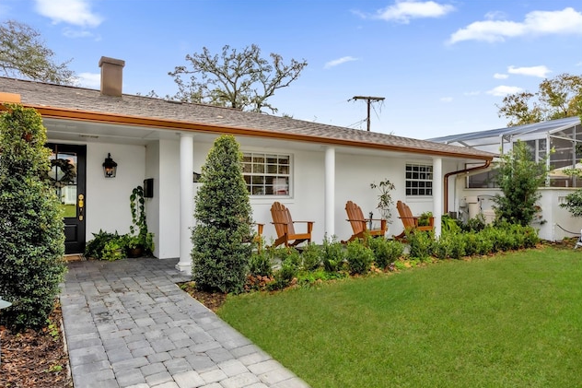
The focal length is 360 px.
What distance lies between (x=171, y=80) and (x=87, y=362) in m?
19.4

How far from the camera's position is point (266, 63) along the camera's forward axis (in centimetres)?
1993

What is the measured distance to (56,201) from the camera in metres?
3.64

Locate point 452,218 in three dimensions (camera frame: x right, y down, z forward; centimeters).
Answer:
(480, 74, 1058)

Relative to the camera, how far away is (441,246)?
7075mm

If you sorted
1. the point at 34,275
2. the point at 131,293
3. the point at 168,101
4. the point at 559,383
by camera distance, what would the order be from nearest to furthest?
the point at 559,383
the point at 34,275
the point at 131,293
the point at 168,101

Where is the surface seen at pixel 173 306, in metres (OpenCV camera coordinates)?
(-1.37, 1.31, 4.18)

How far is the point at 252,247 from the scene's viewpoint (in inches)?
195

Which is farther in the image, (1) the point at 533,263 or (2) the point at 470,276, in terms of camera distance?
(1) the point at 533,263

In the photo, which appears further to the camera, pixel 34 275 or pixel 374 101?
pixel 374 101

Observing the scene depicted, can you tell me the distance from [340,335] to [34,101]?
493cm

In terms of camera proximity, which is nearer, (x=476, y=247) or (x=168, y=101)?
(x=476, y=247)

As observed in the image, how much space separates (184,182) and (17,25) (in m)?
13.9

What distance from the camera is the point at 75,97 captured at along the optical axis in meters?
6.19

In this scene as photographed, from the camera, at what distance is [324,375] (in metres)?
2.66

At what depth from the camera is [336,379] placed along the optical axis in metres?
2.60

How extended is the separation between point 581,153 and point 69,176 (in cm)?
1266

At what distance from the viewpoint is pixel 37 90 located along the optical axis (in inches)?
254

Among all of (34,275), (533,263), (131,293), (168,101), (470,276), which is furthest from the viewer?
(168,101)

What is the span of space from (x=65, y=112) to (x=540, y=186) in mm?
10659

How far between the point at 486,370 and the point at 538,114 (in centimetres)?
2634

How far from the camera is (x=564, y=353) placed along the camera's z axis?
3.01 meters

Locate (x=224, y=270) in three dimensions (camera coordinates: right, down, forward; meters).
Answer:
(-0.87, 1.00, 4.67)
